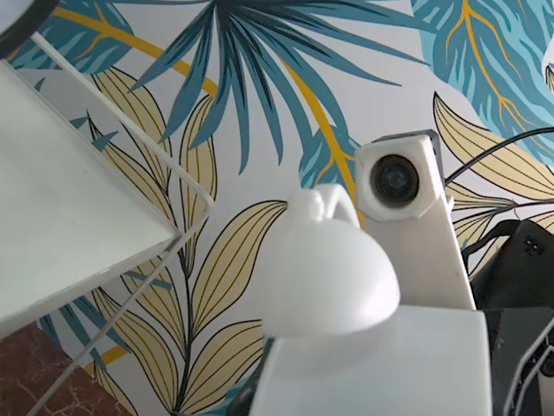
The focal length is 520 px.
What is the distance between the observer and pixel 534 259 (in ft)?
0.878

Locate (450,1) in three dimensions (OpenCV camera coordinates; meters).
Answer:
(0.231, -0.252, 0.667)

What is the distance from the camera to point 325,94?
70.1 centimetres

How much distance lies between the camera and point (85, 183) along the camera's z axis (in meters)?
0.251

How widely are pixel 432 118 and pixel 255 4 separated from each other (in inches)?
10.74

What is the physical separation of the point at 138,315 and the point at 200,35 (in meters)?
0.369

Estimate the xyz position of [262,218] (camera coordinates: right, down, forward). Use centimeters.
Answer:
(-1.4, 1.4, 72.8)

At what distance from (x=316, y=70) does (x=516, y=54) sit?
10.48 inches

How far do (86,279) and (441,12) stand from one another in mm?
616

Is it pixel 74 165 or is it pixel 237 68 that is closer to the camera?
pixel 74 165

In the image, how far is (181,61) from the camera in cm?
72.6

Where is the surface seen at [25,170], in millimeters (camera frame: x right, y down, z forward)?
(-94, -13, 216)

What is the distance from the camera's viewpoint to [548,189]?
67.0 centimetres

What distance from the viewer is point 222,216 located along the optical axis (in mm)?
736

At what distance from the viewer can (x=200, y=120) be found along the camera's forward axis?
72.8 centimetres

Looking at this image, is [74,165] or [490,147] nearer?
[74,165]

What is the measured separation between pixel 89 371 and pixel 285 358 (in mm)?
745

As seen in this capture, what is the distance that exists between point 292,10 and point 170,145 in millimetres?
234

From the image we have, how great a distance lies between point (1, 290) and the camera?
15.2 cm

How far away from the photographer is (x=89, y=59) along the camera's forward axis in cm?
74.4
